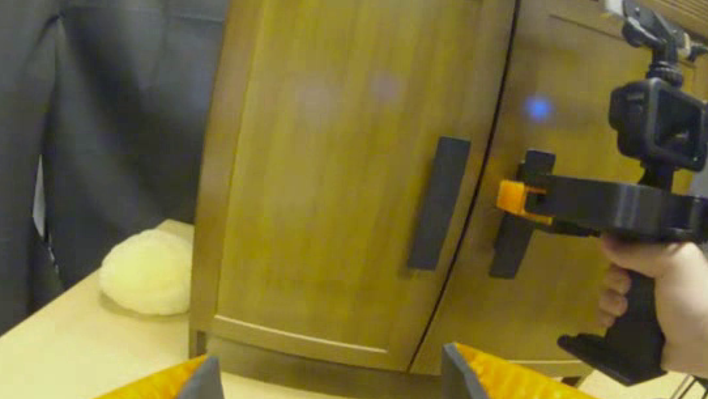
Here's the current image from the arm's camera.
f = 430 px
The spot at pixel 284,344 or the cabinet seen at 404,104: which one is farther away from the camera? It's the spot at pixel 284,344.
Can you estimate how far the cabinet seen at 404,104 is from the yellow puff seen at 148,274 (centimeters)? Roughly 50.5 centimeters in a straight line.
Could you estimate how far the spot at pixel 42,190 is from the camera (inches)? It's about 37.6 inches away.
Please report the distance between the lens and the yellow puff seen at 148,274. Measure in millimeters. I'd say 621 millimeters.
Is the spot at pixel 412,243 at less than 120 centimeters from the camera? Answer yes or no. Yes
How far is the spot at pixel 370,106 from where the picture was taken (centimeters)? Around 44.2 centimeters.
